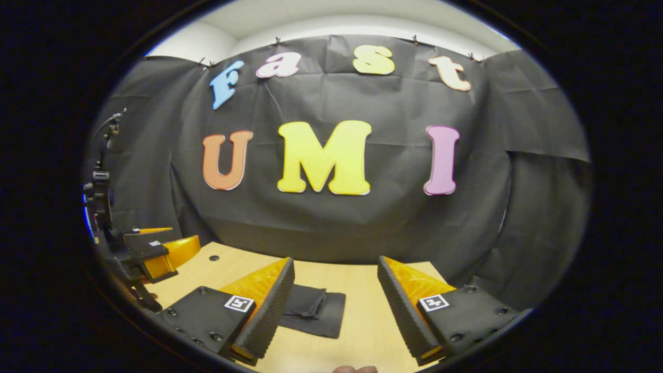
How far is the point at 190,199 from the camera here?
69.8 centimetres

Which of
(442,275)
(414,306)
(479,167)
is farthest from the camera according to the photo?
(442,275)

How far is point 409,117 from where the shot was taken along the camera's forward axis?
59.4cm

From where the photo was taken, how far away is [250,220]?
0.70m

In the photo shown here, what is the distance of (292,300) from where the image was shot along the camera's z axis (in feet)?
1.32

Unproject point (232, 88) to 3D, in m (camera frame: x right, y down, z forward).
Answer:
(-0.539, -0.608, 0.658)

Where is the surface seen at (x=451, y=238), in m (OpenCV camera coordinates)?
(0.570, 0.277, 0.627)

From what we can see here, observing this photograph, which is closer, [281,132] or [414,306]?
[414,306]

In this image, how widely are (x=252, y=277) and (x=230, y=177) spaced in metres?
0.75

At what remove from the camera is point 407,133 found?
1.962 ft

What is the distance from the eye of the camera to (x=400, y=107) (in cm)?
59.7

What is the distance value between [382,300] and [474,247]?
0.60 metres

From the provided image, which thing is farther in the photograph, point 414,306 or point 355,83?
point 355,83

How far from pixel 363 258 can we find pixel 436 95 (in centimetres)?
92.2

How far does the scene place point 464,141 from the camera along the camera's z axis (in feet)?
1.83

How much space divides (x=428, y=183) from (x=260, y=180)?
693 millimetres

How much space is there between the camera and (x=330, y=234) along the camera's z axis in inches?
26.09

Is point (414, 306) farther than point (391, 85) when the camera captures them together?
No

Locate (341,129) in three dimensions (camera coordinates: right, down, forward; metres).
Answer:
(0.036, -0.251, 0.622)

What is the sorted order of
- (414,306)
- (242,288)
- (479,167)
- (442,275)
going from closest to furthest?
(414,306) → (242,288) → (479,167) → (442,275)

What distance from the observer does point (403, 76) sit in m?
0.59

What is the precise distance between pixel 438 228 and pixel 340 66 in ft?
3.17

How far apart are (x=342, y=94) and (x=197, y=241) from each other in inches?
30.47
